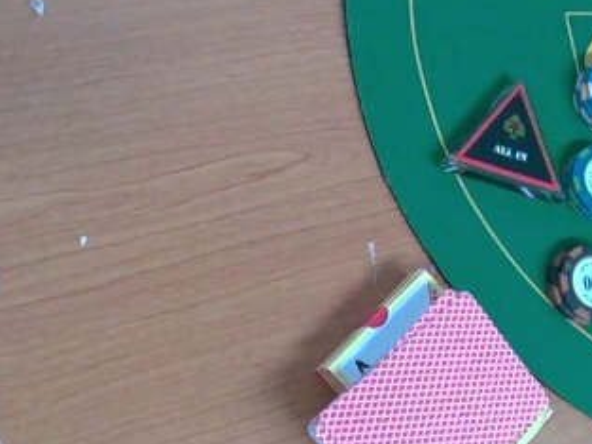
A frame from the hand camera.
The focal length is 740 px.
[request] For this image, is the camera closer to the spot at pixel x=405, y=2 or not, when compared with the spot at pixel x=4, y=108? Yes or no?
[reply] no
